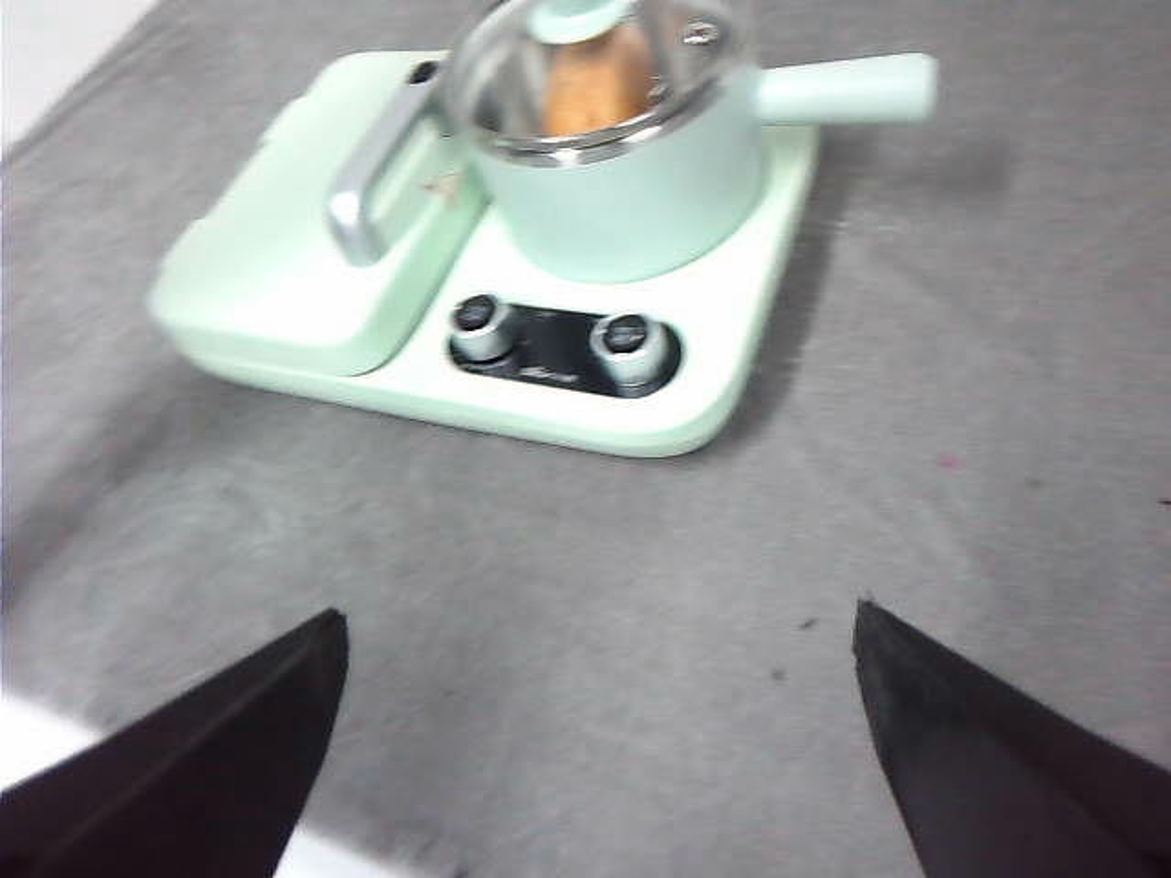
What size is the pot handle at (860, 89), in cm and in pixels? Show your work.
True size ≈ 8.1 cm
Edge pixels: (758, 92), (935, 87)
Size in the image = √((935 − 758)² + (92 − 87)²) = 177 px
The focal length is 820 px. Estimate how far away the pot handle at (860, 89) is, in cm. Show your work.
Depth = focal length × true size / size in the image = 820 × 8.1 / 177 = 37.5 cm
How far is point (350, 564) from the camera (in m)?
0.452
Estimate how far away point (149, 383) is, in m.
0.582
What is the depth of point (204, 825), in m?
0.086
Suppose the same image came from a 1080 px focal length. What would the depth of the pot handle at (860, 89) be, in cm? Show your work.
Depth = focal length × true size / size in the image = 1080 × 8.1 / 177 = 49.4 cm
